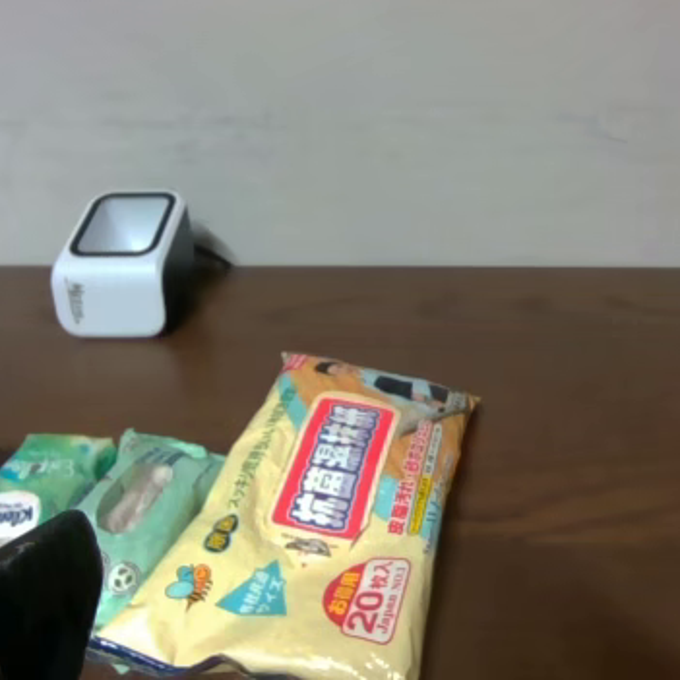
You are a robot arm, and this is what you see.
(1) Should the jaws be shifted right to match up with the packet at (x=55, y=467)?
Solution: No.
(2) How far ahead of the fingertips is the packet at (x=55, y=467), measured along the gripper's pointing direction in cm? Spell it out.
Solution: Nineteen centimetres.
